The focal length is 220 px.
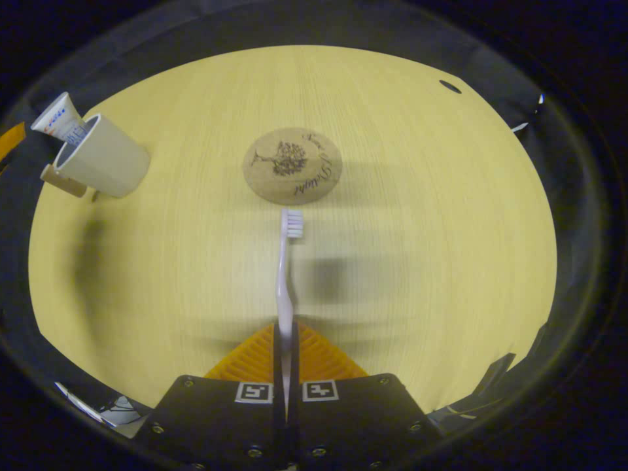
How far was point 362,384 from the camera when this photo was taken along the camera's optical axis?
0.065 metres

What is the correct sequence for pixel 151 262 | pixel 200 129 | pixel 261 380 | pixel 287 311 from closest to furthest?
1. pixel 261 380
2. pixel 287 311
3. pixel 151 262
4. pixel 200 129

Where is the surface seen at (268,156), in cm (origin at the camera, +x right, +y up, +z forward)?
(-4.2, 8.8, 18.8)

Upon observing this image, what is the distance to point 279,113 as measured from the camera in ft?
0.666

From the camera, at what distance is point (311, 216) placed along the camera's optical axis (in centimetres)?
17.8

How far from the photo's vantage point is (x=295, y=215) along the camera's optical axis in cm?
15.4

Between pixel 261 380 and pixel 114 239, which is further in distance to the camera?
pixel 114 239

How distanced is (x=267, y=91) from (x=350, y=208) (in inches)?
8.34

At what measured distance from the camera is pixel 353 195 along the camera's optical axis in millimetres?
184

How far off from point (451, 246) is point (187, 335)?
10.62 inches

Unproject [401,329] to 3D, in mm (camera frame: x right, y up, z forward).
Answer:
(81, -92, 158)

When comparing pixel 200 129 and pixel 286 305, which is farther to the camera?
pixel 200 129

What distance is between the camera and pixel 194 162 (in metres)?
0.185

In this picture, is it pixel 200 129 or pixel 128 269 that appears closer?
pixel 128 269

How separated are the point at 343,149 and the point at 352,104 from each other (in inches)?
3.46

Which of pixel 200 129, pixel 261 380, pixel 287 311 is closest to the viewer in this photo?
pixel 261 380

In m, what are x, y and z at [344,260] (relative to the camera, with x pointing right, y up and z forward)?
(0.025, -0.023, 0.171)

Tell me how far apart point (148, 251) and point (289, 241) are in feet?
0.477

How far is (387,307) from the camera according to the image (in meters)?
0.163

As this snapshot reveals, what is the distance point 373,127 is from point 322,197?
0.120 m

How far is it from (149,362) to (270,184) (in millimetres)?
253

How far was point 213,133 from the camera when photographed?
0.195 metres

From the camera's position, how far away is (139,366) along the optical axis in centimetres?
13.0
